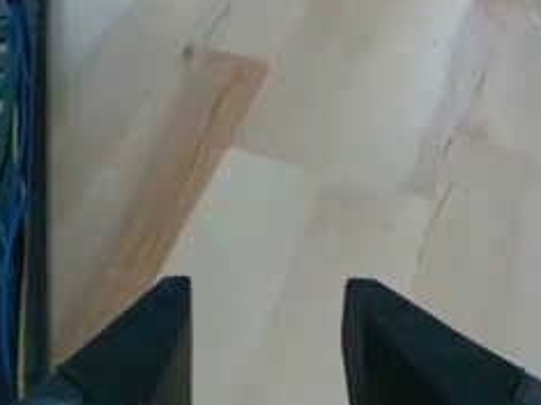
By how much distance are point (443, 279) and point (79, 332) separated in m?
0.144

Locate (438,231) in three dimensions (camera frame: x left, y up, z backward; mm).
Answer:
(-70, -12, -323)

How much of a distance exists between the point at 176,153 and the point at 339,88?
0.323 feet

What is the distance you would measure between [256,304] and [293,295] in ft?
0.049

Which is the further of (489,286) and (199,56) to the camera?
(199,56)

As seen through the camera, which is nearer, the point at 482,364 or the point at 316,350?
the point at 482,364

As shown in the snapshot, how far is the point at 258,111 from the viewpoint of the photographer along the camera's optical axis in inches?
14.48

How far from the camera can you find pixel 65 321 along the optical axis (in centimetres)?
27.8

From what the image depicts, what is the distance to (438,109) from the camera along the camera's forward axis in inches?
15.07

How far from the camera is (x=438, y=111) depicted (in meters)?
0.381

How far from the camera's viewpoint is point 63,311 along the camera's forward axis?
0.280 meters

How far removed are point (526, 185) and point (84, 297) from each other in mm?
202

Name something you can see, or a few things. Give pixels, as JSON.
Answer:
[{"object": "cables", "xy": [3, 104]}]

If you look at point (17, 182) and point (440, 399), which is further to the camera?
point (17, 182)

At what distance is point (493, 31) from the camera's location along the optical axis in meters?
0.440

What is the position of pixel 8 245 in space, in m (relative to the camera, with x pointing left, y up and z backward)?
(0.103, -0.017, -0.285)

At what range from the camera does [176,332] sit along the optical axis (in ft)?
0.280

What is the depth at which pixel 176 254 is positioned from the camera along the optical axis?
30.0 centimetres
